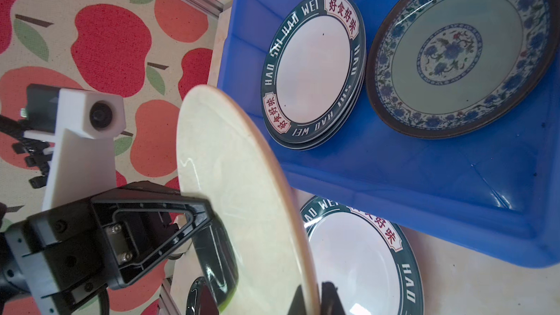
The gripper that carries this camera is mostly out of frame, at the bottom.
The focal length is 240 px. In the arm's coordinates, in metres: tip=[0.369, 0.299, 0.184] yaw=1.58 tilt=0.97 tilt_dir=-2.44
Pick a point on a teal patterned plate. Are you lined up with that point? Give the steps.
Teal patterned plate: pixel (467, 40)
Where the gripper would land, going straight down: (436, 251)
Error right in the picture ≈ 0.050 m
Error up in the picture ≈ 0.170 m
Picture right, in the arm's axes = (cos(yaw), sin(yaw)) = (cos(1.58), sin(1.58)) = (-0.009, 1.000)
Picture up, in the arm's axes = (-sin(yaw), cos(yaw)) = (-1.000, -0.009)
Move = error right × picture right + error up × picture up = 0.050 × (-0.009, 1.000) + 0.170 × (-1.000, -0.009) = (-0.170, 0.048) m
New position = tip + move = (0.369, 0.299) + (-0.170, 0.048) = (0.199, 0.347) m
Distance to move = √((-0.170)² + 0.048²) = 0.177 m
Lined up (within 0.02 m)? 0.177 ≥ 0.02, so no
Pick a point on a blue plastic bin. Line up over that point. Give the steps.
Blue plastic bin: pixel (490, 188)
Where the gripper would land, going straight down: (436, 251)
Error right in the picture ≈ 0.048 m
Error up in the picture ≈ 0.049 m
Picture right, in the arm's axes = (cos(yaw), sin(yaw)) = (cos(1.58), sin(1.58)) = (-0.009, 1.000)
Picture up, in the arm's axes = (-sin(yaw), cos(yaw)) = (-1.000, -0.009)
Move = error right × picture right + error up × picture up = 0.048 × (-0.009, 1.000) + 0.049 × (-1.000, -0.009) = (-0.049, 0.048) m
New position = tip + move = (0.369, 0.299) + (-0.049, 0.048) = (0.320, 0.347) m
Distance to move = √((-0.049)² + 0.048²) = 0.069 m
Lined up to begin with (within 0.02 m)? 0.069 ≥ 0.02, so no
